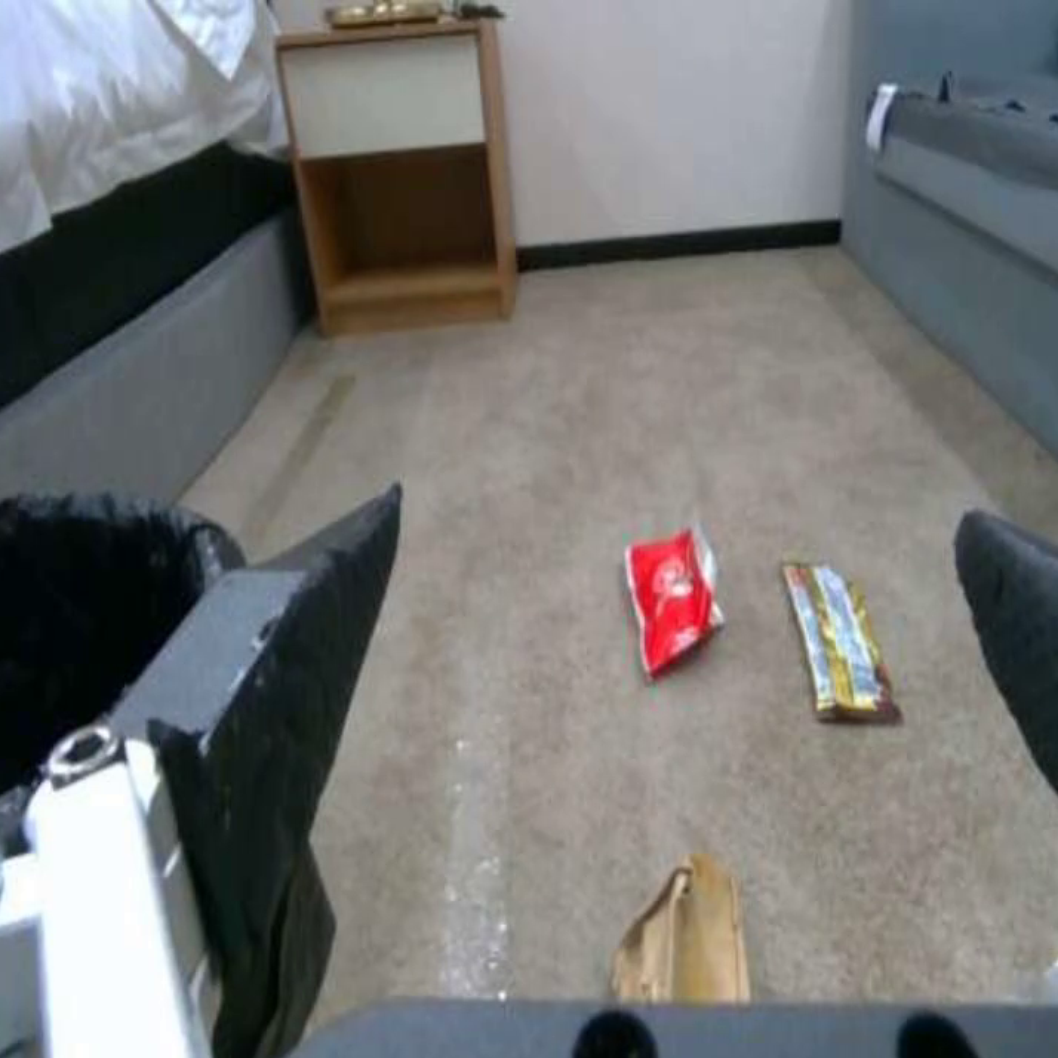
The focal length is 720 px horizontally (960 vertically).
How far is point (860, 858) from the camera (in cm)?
54.1
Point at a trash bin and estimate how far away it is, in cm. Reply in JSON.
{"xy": [17, 623], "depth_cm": 41.1}
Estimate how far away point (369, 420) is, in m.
1.203
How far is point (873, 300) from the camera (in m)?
1.500
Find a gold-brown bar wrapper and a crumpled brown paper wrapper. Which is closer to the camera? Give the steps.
Gold-brown bar wrapper: pixel (839, 643), depth: about 70.3 cm
Crumpled brown paper wrapper: pixel (683, 937), depth: about 46.4 cm
Comparison: 46.4 < 70.3
Closer to the camera: crumpled brown paper wrapper
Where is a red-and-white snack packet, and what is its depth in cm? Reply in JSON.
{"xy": [674, 599], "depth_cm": 73.0}
